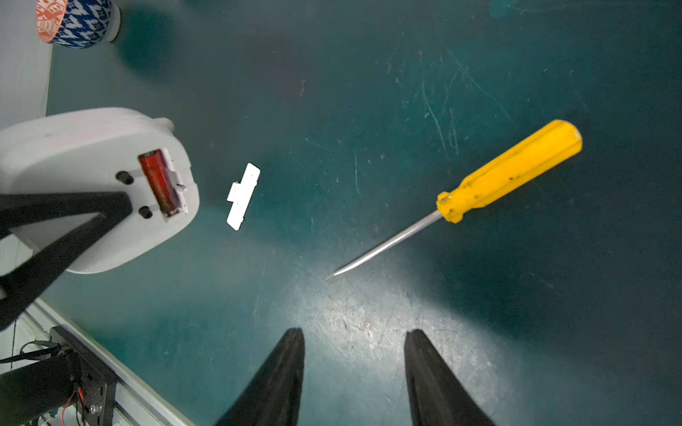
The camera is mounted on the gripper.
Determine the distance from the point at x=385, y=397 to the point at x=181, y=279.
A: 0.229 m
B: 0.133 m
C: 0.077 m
A

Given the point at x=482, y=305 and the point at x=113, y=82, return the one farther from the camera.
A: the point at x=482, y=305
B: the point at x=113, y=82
B

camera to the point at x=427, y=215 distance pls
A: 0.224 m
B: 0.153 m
B

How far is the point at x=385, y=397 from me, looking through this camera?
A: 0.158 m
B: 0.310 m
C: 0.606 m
A

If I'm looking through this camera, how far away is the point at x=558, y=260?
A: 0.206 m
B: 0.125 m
B

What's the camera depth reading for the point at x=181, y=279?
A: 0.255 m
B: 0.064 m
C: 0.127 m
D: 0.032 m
A

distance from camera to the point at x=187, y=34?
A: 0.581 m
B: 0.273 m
B

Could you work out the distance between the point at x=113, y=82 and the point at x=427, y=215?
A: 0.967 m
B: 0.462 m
B

